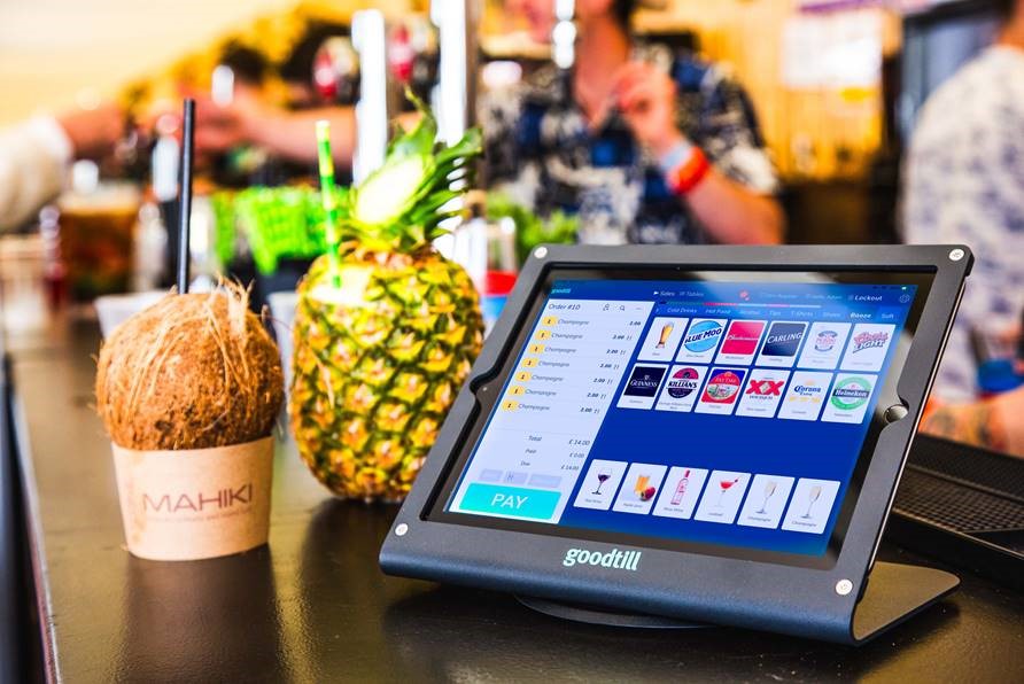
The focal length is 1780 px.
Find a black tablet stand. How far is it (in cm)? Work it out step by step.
Pixel: (863, 621)
Endpoints: (522, 604), (956, 583)
Apparent span = sqrt((956 - 522)^2 + (604 - 583)^2) = 435 px
Real span ≈ 22.8 cm
Distance = focal length * real span / apparent span = 1780 * 22.8 / 435 = 93.3 cm
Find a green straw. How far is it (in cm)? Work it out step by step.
Pixel: (328, 195)
Endpoints: (322, 119), (335, 286)
Apparent span = sqrt((335 - 322)^2 + (286 - 119)^2) = 168 px
Real span ≈ 10.6 cm
Distance = focal length * real span / apparent span = 1780 * 10.6 / 168 = 112.3 cm
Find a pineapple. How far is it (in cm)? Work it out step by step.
Pixel: (386, 325)
Endpoints: (351, 494), (427, 115)
Apparent span = sqrt((427 - 351)^2 + (494 - 115)^2) = 387 px
Real span ≈ 24.8 cm
Distance = focal length * real span / apparent span = 1780 * 24.8 / 387 = 114.1 cm
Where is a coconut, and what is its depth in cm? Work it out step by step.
Pixel: (191, 374)
Endpoints: (97, 397), (276, 354)
Apparent span = sqrt((276 - 97)^2 + (397 - 354)^2) = 184 px
Real span ≈ 10.9 cm
Distance = focal length * real span / apparent span = 1780 * 10.9 / 184 = 105.4 cm
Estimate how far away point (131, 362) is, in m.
1.045
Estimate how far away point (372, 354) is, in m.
1.128
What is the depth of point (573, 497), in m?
0.950
